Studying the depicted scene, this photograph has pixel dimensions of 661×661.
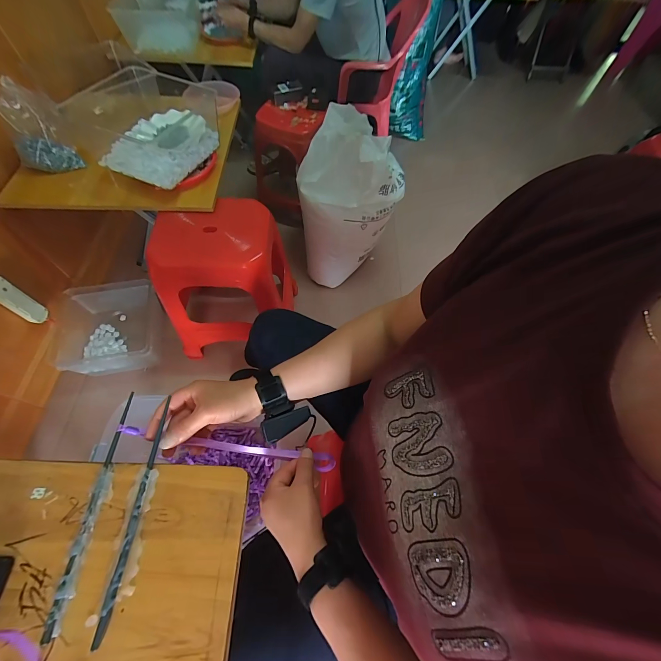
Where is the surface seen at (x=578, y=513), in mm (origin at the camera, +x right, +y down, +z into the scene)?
(121, 90, 154)

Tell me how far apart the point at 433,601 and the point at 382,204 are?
1081mm

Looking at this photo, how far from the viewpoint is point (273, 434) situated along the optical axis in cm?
42.2

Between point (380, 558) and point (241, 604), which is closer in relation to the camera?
point (380, 558)

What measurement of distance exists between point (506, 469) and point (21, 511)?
479 millimetres

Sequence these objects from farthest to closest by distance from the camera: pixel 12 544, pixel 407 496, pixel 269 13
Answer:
pixel 269 13, pixel 12 544, pixel 407 496

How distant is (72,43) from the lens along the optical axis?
116.7 cm

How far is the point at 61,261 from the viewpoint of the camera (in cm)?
114.7

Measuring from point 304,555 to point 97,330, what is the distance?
4.088ft

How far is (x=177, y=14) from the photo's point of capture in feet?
4.83

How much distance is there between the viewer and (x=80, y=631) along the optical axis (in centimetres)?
29.8

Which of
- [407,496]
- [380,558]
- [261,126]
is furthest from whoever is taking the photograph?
[261,126]

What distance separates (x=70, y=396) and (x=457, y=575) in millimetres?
1360

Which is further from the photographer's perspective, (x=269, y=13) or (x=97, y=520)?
(x=269, y=13)

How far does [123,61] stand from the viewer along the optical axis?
1208mm

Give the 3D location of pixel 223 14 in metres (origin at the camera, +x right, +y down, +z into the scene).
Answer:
(-0.500, -1.482, 1.477)

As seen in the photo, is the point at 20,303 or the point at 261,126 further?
the point at 261,126

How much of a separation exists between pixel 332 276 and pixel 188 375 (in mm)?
699

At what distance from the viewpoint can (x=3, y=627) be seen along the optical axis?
0.29 metres

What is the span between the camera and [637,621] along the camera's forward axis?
13.1 cm

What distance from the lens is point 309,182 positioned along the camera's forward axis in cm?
110.3

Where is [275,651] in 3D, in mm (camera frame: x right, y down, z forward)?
(-75, 435, 428)

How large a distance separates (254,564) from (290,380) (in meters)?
0.35
